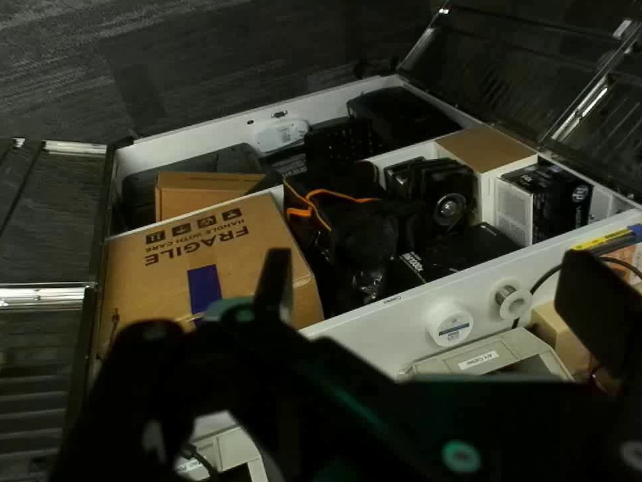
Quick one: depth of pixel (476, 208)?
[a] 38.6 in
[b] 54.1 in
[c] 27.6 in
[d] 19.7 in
[a]
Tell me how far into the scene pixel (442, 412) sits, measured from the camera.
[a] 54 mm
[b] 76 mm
[b]
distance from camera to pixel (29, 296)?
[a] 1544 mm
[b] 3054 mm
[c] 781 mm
[c]
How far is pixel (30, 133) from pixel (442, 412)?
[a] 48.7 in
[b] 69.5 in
[b]
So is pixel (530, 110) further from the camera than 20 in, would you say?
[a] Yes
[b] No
[a]
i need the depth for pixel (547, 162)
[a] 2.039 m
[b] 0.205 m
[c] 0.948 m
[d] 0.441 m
[c]
